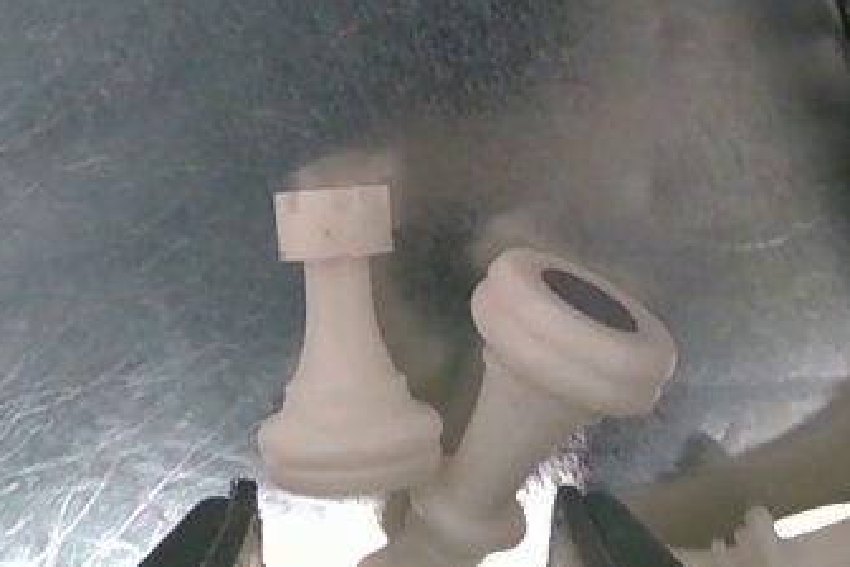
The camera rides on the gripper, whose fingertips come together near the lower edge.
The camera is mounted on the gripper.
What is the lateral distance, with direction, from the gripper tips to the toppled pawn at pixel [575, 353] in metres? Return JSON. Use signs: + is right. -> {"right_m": 0.015}
